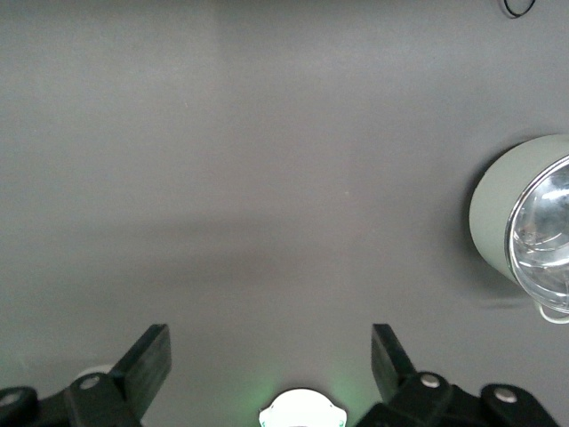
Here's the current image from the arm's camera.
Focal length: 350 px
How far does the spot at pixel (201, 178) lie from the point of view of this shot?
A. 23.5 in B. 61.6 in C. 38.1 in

A

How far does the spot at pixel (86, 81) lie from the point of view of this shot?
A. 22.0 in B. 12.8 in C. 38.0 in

A

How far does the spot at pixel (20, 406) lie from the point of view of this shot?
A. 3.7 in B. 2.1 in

A

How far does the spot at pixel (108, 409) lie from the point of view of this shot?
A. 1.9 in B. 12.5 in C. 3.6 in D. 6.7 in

C

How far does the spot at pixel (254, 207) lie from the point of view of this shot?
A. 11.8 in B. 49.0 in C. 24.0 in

C

